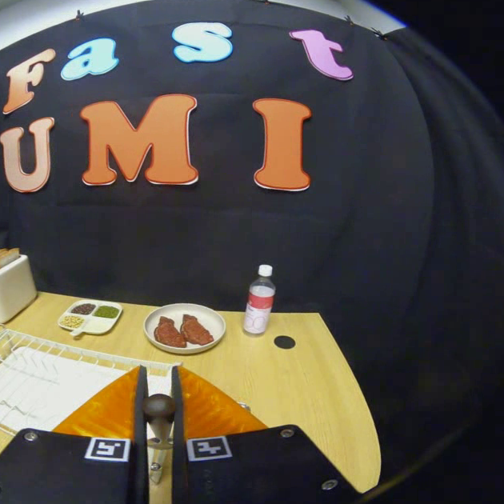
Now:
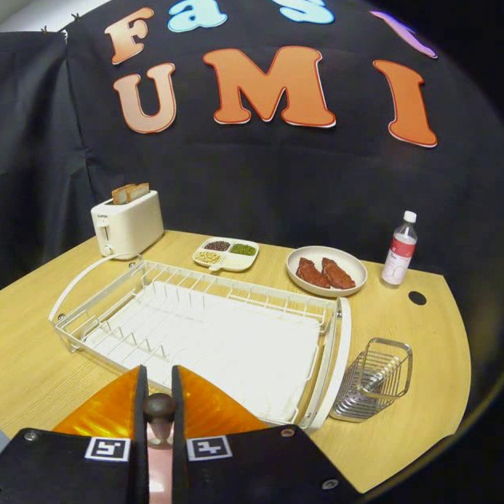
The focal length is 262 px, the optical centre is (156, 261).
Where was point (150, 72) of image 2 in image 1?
[32, 126]
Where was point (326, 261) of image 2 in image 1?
[186, 317]
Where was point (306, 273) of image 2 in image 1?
[163, 332]
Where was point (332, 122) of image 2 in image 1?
[194, 178]
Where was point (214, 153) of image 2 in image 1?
[80, 214]
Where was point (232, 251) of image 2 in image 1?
[95, 314]
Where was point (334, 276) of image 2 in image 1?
[191, 333]
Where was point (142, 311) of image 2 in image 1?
[6, 375]
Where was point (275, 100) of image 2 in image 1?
[140, 158]
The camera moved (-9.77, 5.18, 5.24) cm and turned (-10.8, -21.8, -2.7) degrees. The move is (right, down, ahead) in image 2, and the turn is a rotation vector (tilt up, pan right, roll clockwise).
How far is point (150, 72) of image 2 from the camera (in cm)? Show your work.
Match in image 1: (32, 126)
Lens distortion: too large to triangulate
Estimated depth ~ 65.5 cm
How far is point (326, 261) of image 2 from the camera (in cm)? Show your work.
Match in image 1: (186, 317)
Lens distortion: too large to triangulate
Estimated depth ~ 52.8 cm
